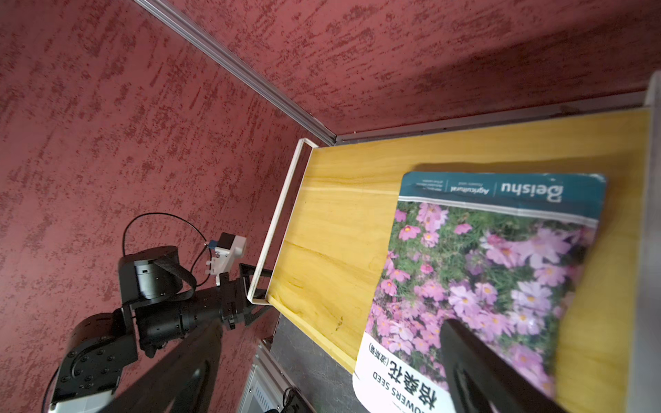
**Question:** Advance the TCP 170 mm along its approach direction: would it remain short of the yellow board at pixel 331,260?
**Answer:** no

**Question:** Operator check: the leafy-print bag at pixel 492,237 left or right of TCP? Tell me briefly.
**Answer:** From what I can see, right.

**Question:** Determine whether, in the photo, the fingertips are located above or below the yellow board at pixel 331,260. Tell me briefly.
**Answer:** The fingertips appear below the yellow board at pixel 331,260 in the photo.

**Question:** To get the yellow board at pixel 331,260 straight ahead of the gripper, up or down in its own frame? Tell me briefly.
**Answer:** The gripper should go down.

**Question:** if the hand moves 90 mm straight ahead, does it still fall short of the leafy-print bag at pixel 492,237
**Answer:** no

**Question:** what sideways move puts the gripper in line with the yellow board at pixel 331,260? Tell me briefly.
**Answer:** Looks like 3 mm right.

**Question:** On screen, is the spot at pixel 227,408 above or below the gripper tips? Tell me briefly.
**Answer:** The spot at pixel 227,408 appears below the gripper tips in the camera image.

